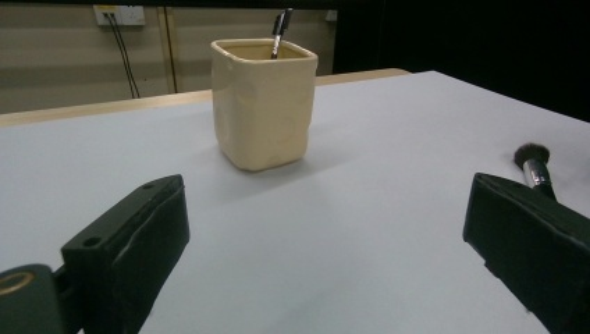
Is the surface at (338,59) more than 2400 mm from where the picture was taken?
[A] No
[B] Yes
A
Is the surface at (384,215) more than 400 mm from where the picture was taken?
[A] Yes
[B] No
B
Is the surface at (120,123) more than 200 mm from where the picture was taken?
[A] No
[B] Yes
B
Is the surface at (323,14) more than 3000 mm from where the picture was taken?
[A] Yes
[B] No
B
